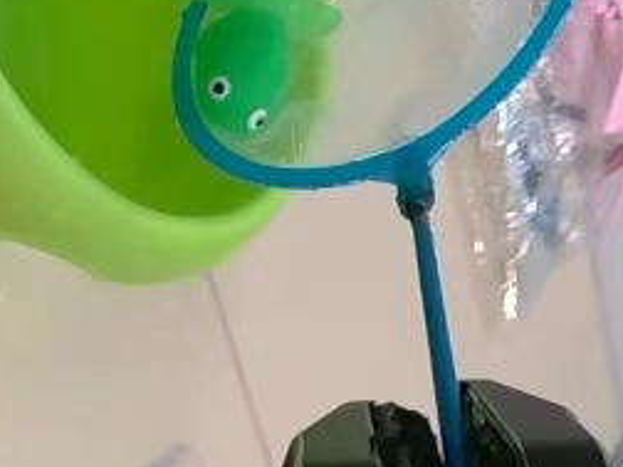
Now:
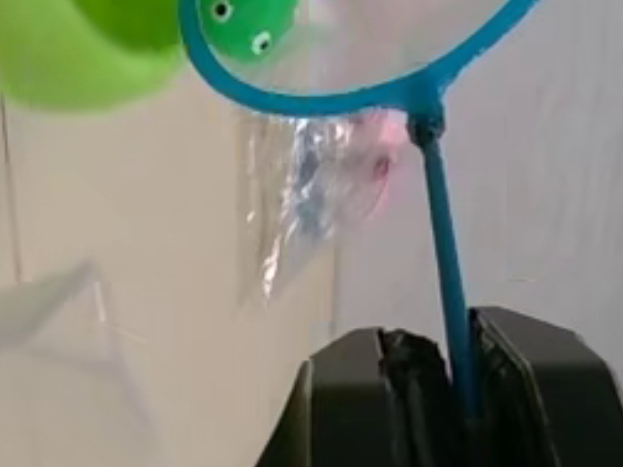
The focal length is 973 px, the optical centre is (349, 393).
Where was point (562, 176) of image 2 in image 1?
out of view
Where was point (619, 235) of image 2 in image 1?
out of view
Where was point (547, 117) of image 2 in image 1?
out of view
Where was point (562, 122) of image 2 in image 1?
out of view
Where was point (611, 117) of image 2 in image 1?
out of view
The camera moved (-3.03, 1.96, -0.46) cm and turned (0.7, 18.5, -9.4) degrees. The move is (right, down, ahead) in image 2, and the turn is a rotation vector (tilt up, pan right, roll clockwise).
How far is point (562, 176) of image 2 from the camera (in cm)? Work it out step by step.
Same point in image 1: out of view, so can't triangulate
Estimated depth ≈ 69.6 cm
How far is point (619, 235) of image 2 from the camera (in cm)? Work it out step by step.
Same point in image 1: out of view, so can't triangulate
Estimated depth ≈ 69.9 cm
